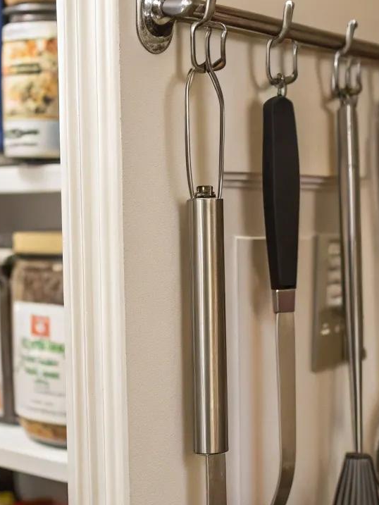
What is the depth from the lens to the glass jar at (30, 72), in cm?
78.7
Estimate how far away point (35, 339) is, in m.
0.838
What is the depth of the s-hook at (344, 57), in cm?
84.2
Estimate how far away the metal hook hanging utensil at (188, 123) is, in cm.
68.3
